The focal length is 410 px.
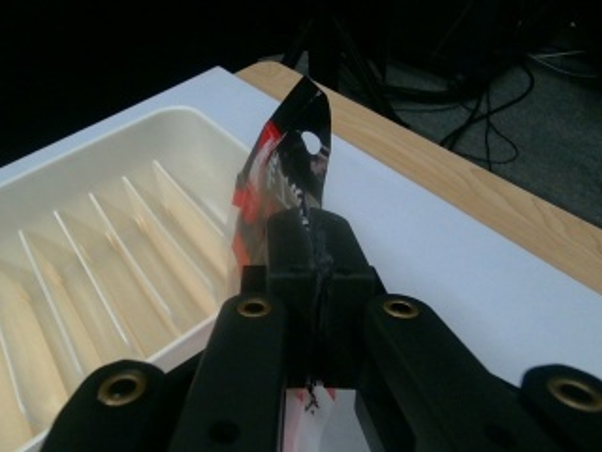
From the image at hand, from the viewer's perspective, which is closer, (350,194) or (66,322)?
(66,322)

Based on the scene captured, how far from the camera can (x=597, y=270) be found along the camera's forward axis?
31.7 cm

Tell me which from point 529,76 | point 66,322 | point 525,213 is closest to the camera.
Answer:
point 66,322

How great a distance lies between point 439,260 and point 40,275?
0.912 feet

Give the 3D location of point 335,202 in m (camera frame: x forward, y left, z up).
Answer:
(0.344, -0.028, 0.020)

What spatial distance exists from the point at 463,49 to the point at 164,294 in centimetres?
144.3

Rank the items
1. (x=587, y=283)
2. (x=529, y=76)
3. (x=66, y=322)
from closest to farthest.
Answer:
(x=66, y=322), (x=587, y=283), (x=529, y=76)

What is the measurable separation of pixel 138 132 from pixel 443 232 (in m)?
0.235

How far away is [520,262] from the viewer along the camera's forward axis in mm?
301

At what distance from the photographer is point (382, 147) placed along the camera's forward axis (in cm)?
41.7

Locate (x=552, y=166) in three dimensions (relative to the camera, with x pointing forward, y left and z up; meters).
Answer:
(1.298, -0.749, 0.178)

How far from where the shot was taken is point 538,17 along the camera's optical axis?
1.574 meters

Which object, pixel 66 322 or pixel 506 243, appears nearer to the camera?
pixel 66 322

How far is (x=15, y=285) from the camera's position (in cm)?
26.8

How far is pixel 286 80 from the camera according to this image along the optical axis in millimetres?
511

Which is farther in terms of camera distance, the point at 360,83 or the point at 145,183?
the point at 360,83

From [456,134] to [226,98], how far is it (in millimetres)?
1139

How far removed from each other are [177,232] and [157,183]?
4.1 centimetres

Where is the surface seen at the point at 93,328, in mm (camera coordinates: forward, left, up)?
(266, 142, -70)

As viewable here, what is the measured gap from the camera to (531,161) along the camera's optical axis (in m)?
1.319

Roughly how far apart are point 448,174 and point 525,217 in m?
0.073

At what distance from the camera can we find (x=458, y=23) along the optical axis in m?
1.349

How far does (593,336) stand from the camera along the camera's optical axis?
0.264 meters
